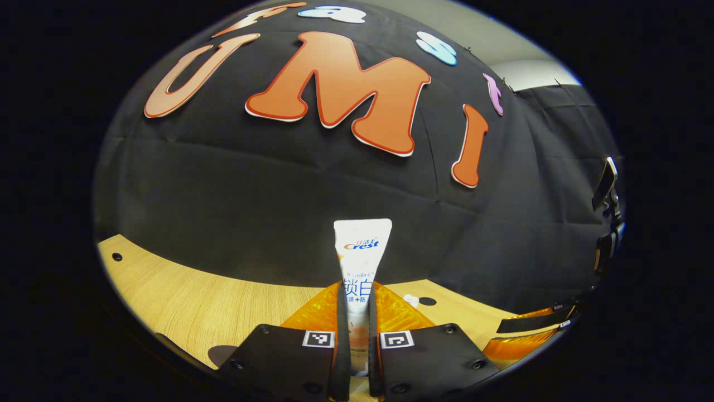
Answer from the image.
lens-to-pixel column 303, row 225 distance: 35.3 centimetres
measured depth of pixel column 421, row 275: 53.2 centimetres
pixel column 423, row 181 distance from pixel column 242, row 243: 45.1 centimetres
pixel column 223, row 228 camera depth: 29.1 centimetres
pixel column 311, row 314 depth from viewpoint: 8.2 centimetres
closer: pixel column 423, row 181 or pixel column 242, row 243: pixel column 242, row 243
